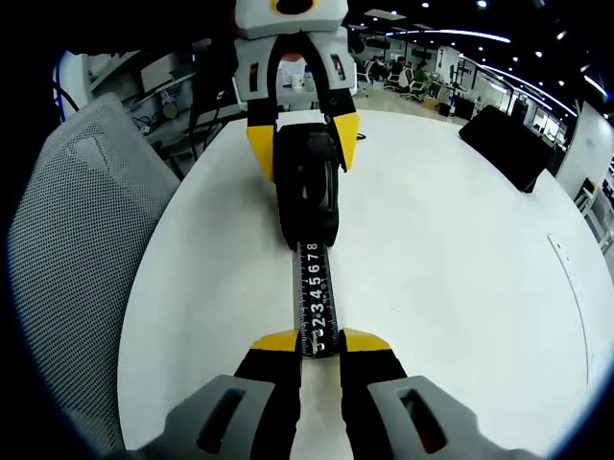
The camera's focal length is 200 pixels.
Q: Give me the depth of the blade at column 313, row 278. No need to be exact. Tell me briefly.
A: 137 millimeters, roughly.
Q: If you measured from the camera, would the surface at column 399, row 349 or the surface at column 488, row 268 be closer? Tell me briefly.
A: the surface at column 399, row 349
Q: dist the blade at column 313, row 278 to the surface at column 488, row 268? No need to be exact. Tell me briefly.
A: It comes to 177 millimeters.
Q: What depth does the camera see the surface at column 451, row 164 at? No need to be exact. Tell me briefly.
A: That's 275 millimeters.
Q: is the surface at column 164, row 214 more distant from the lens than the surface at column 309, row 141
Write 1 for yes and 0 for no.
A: 1
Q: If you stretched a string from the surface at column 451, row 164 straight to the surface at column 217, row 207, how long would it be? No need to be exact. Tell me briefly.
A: approx 360 millimeters
